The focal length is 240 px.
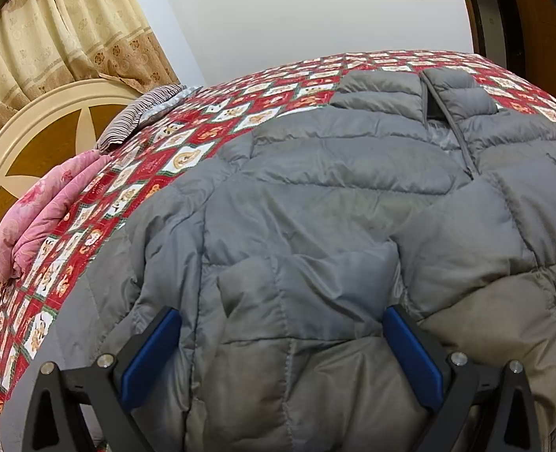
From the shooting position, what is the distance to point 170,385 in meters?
0.08

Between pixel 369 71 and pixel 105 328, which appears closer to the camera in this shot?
pixel 105 328

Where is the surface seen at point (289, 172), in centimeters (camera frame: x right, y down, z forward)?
(0.8, -3.6, 15.9)

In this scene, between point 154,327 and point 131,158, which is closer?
point 154,327

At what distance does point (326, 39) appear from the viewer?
1498 millimetres

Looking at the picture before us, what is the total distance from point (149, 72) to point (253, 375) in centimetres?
190.1

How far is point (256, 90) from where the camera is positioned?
59.5 cm

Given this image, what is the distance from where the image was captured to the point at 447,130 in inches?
7.02

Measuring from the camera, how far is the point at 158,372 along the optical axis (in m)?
0.07

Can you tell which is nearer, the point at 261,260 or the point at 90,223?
the point at 261,260

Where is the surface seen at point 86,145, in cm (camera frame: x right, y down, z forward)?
(-106.5, -46.8, 97.4)

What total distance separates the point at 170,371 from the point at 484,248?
15.3cm

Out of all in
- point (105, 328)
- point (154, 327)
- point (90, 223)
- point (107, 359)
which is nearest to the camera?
point (107, 359)

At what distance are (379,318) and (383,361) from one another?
0.02 meters

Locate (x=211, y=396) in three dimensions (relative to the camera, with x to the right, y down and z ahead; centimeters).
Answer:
(-2.3, 5.7, 6.4)

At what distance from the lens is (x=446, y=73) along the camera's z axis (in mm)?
179

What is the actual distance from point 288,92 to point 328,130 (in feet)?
1.17

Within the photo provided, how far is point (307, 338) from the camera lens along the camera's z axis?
7.8 cm

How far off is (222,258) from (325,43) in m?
2.10

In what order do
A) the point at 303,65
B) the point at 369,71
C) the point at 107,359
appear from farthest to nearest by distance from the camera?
the point at 303,65 > the point at 369,71 > the point at 107,359

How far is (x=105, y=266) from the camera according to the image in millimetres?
175

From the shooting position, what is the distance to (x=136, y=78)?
120.8cm

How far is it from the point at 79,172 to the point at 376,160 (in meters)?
0.86
